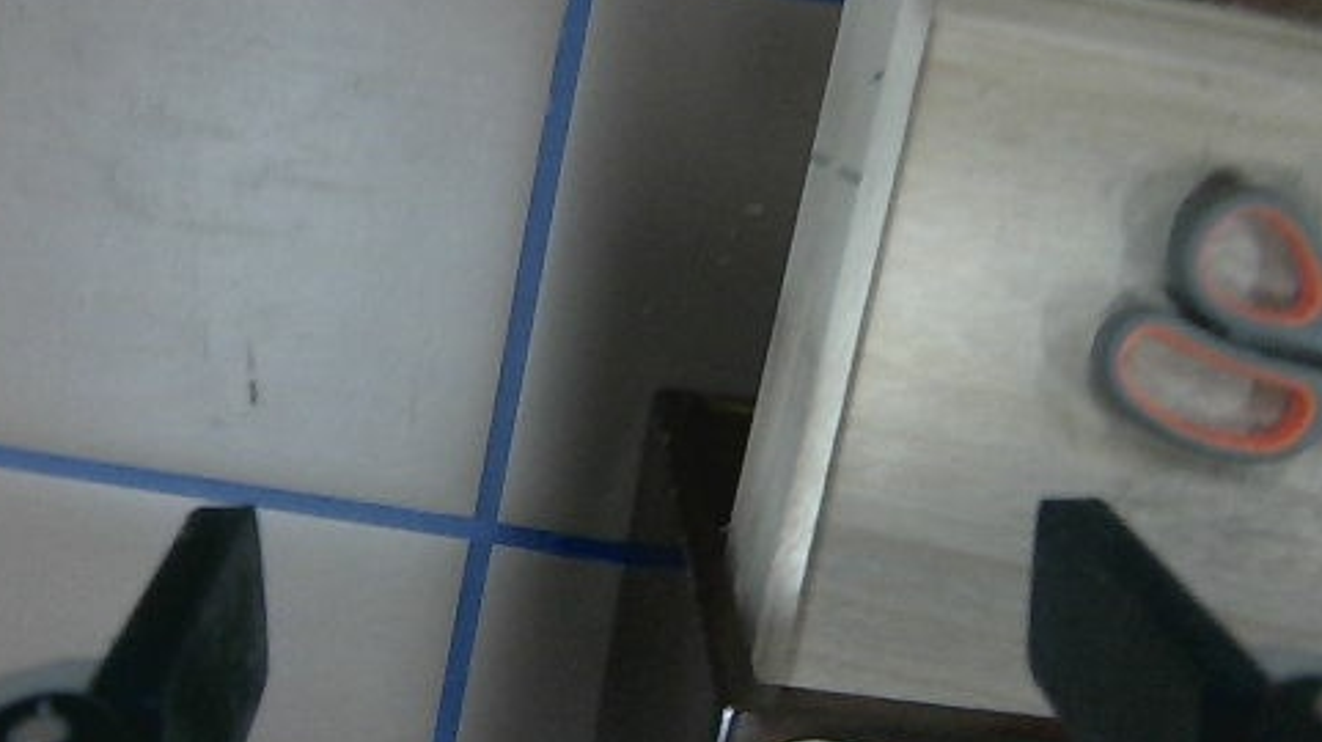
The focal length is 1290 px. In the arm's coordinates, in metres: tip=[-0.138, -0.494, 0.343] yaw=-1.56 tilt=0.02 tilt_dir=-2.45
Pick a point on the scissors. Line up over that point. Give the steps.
Scissors: pixel (1268, 361)
Where the gripper would land: (593, 102)
Offset right in the image ≈ 0.195 m
Offset up in the image ≈ -0.061 m
Image right, in the arm's axes = (cos(yaw), sin(yaw)) = (cos(-1.56), sin(-1.56)) = (0.011, -1.000)
Image up, in the arm's axes = (-sin(yaw), cos(yaw)) = (1.000, 0.011)
Move = offset right × image right + offset up × image up = 0.195 × (0.011, -1.000) + (-0.061) × (1.000, 0.011) = (-0.059, -0.196) m
Target = tip + move = (-0.138, -0.494) + (-0.059, -0.196) = (-0.197, -0.690) m
Distance to move = √((-0.059)² + (-0.196)²) = 0.205 m
Already lined up (within 0.02 m)? 0.205 ≥ 0.02, so no
